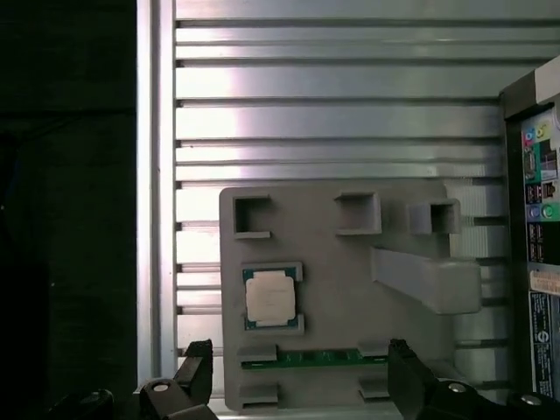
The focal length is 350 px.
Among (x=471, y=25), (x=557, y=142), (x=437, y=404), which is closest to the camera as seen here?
(x=437, y=404)

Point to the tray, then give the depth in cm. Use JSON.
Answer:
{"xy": [351, 262], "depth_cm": 32.8}

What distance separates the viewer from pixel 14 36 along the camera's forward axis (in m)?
1.168

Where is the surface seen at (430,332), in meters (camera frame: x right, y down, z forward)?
(0.144, 0.112, 0.327)

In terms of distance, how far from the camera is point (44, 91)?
45.83 inches

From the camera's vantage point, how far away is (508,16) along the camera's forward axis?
13.63 inches

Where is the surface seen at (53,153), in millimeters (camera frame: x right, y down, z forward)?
(-759, -203, 1162)

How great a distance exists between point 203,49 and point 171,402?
329 millimetres

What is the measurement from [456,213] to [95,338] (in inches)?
47.56

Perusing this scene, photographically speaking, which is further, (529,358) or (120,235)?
(120,235)

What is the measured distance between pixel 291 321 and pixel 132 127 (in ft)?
3.507

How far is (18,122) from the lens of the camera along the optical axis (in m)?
1.128

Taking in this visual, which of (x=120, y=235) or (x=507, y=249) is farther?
(x=120, y=235)

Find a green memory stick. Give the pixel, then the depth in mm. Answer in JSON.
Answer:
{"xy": [315, 358], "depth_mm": 309}

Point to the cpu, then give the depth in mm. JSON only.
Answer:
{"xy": [269, 297], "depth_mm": 310}

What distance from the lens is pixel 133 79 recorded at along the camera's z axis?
1.173 m

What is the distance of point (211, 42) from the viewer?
34.3 cm

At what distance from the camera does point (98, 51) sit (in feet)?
3.841

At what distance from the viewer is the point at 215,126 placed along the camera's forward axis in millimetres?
337

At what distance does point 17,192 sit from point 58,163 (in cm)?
16.5
